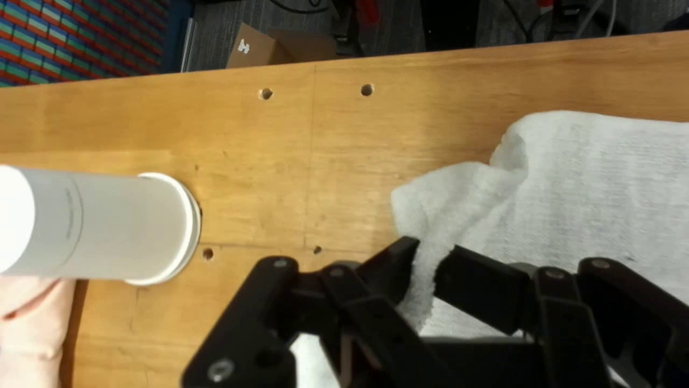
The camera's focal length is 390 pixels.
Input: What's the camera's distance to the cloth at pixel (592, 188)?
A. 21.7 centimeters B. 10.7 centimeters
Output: A
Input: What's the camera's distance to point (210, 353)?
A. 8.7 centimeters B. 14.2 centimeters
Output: A
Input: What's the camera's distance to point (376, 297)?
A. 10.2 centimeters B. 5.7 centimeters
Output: A
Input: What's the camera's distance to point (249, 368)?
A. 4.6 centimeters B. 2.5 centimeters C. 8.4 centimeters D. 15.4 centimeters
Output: C
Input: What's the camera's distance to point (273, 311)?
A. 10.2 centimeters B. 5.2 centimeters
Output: A
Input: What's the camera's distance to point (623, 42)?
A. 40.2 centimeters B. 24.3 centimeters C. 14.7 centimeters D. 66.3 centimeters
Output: B
